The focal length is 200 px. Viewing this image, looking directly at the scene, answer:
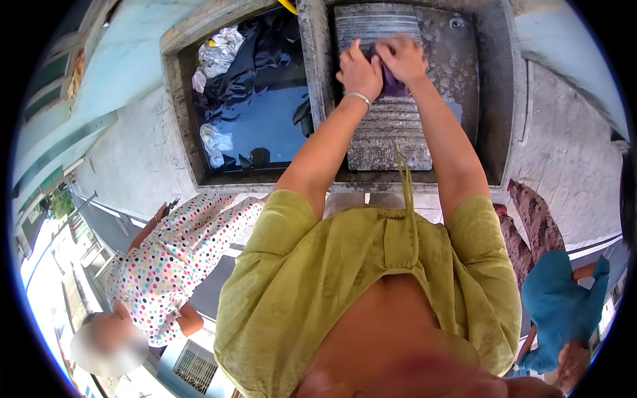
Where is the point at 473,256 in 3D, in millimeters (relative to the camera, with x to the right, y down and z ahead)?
(181, 69, 192)

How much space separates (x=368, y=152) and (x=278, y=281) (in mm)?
396

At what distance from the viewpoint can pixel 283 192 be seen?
278 mm

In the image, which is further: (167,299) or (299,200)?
(167,299)

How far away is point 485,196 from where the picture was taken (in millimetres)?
228

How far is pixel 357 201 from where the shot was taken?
0.726 meters

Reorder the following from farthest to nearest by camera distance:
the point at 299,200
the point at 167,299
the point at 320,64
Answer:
the point at 167,299 → the point at 320,64 → the point at 299,200

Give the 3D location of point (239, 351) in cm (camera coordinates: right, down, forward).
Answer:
(-7.6, 13.6, 13.3)

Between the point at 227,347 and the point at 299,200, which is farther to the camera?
the point at 299,200

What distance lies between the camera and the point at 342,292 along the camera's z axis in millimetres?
188

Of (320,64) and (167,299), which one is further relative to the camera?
(167,299)

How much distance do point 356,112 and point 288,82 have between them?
0.252m

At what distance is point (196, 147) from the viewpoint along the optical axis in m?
0.599

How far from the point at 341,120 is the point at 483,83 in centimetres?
48.1

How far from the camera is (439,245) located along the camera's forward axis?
22.1cm

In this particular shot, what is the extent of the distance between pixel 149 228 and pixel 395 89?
3.917ft

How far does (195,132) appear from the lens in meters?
0.582

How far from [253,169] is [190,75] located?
16.40 inches

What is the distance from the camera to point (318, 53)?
13.55 inches

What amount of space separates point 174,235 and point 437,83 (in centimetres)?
115.5

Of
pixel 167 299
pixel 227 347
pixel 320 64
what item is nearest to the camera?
pixel 227 347

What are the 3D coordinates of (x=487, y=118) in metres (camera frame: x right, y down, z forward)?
(0.469, -0.234, 0.410)

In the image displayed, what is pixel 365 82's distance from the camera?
13.07 inches
